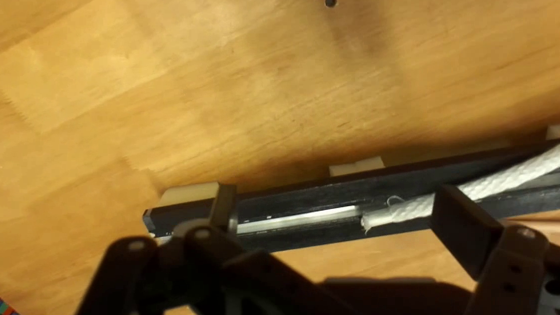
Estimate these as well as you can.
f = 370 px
From the black bar at (298, 202) to the spot at (387, 168) it is 8.4 cm.
From the spot at (53, 278) to the spot at (246, 82) it is 35.7 cm.
From the spot at (420, 96) to the spot at (201, 312) it is 29.7 cm.
